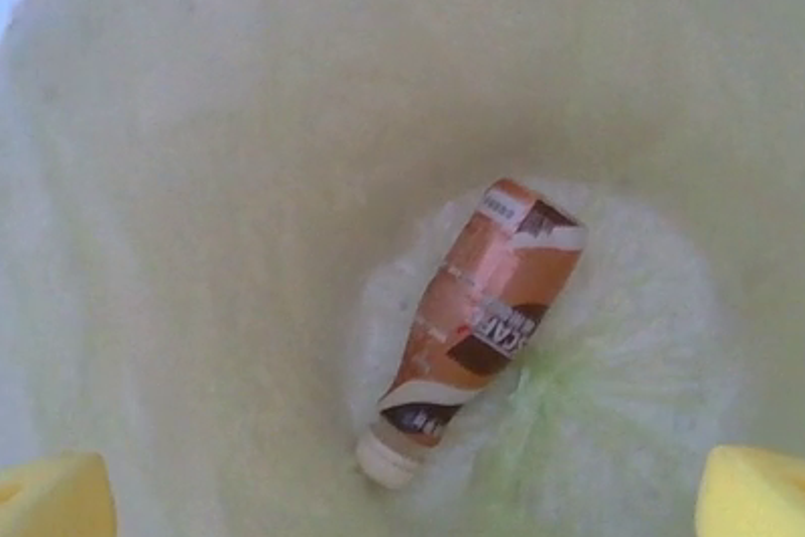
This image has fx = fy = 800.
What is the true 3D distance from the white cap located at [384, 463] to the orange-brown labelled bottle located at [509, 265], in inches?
4.6 inches
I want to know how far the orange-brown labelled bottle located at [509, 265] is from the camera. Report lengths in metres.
0.387 metres
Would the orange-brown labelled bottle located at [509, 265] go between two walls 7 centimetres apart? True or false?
True
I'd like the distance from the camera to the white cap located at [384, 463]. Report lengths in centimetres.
39.5 centimetres
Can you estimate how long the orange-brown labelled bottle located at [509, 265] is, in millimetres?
161 millimetres
